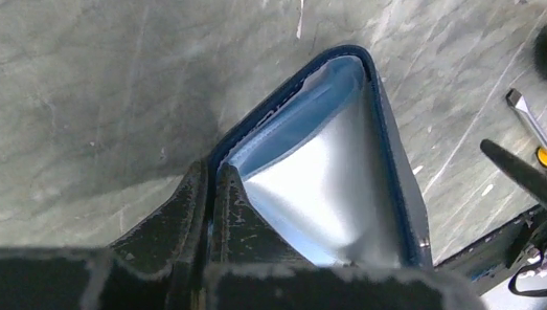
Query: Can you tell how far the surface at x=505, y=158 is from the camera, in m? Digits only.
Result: 0.161
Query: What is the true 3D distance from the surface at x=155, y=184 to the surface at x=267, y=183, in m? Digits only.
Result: 0.041
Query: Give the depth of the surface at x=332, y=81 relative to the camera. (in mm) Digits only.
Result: 158
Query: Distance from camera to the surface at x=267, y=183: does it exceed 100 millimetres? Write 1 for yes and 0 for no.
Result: 1
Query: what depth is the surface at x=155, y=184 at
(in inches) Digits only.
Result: 5.8
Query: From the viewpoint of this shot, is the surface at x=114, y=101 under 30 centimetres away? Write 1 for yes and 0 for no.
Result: 1
